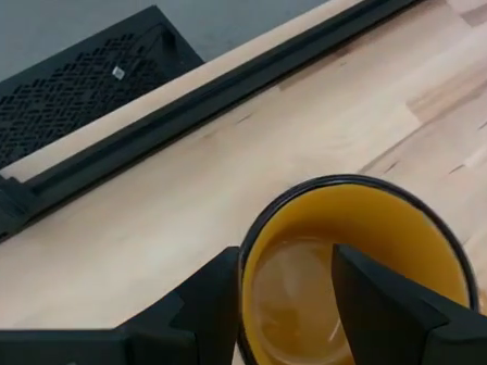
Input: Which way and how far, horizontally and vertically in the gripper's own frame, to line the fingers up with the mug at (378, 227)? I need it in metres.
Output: right: 0.059 metres, down: 0.025 metres
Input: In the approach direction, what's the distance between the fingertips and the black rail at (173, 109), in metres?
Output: 0.177 metres
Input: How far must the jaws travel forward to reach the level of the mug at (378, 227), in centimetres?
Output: 8.1 centimetres
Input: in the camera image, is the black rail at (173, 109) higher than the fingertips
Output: yes
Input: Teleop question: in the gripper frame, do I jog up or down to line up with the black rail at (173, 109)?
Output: up
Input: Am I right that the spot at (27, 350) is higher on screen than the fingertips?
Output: no
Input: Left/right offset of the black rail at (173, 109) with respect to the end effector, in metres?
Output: left: 0.071 metres
